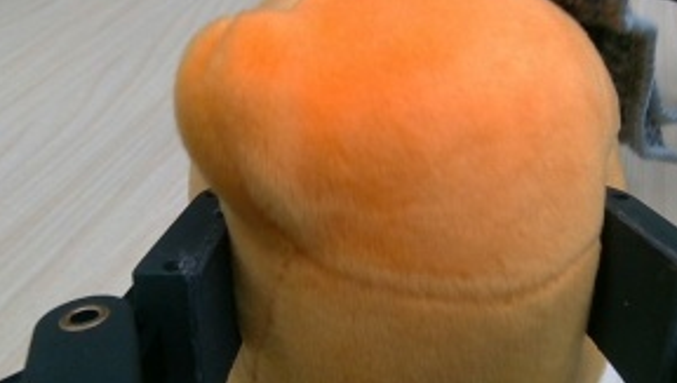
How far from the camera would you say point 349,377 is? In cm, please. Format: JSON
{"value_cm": 7.5}
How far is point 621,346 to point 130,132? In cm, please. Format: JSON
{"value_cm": 28.0}
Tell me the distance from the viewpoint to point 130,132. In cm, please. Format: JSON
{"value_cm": 29.8}
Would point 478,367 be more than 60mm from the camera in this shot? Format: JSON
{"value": true}
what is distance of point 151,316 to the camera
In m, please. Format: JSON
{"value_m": 0.071}
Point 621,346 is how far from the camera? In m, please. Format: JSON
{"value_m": 0.078}
